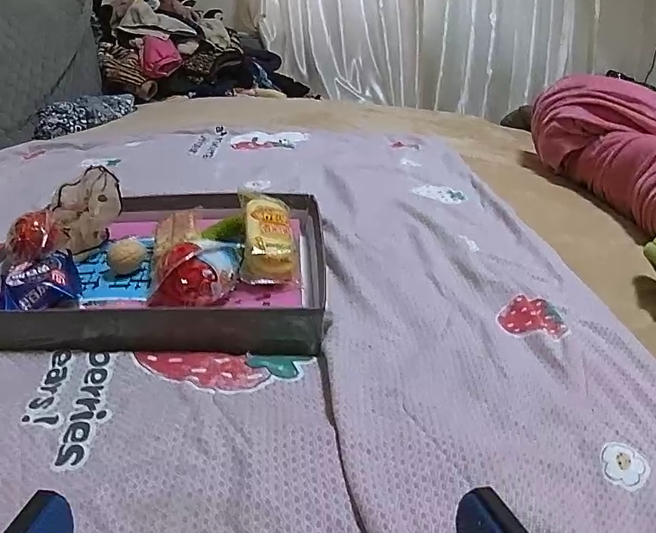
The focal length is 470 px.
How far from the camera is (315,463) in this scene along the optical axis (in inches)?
8.24

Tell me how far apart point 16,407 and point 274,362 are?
17.0 cm

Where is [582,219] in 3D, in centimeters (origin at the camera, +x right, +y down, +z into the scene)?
(40.3, -9.2, 65.7)

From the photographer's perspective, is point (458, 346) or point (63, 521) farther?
point (458, 346)

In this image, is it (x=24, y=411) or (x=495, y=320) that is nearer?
(x=24, y=411)

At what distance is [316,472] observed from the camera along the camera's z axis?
204 mm

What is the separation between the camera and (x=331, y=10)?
2.32m

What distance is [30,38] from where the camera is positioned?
3.644 ft

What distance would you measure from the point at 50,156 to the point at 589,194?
1.03 meters

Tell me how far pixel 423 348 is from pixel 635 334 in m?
0.24

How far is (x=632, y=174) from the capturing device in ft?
2.14

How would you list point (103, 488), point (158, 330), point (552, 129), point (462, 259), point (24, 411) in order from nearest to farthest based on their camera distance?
point (103, 488) < point (24, 411) < point (158, 330) < point (462, 259) < point (552, 129)

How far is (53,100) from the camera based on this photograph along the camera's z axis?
4.097ft

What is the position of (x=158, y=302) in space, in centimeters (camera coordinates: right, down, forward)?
(-12.0, 2.3, 31.4)

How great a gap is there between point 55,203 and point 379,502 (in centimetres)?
42.5

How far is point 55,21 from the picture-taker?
1263 mm

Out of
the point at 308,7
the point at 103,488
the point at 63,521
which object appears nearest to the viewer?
the point at 63,521

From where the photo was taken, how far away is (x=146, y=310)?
0.934 ft

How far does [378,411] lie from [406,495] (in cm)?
5.9

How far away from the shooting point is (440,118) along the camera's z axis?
1435 millimetres

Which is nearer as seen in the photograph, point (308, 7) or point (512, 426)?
point (512, 426)

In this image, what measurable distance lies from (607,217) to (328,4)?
7.059 ft

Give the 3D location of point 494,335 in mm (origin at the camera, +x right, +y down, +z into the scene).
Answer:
(124, 46, 325)
